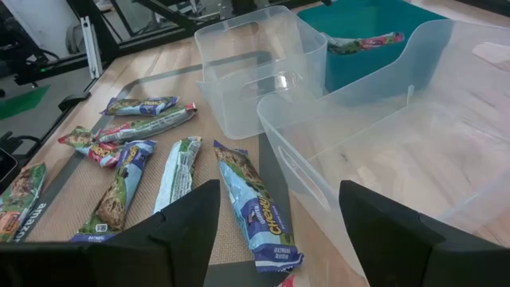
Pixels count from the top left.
Operator: Toward which side of the frame must the tray at (x=362, y=19) be moved to get to the blue bar? Say left or right.
Robot: left
Operator: Measured from the camera, is the blue bar closer or farther than the tray at (x=362, y=19)?
Robot: closer
Operator: Looking at the picture, is the tray at (x=362, y=19) down or up from the blue bar? Just say which.
Robot: up
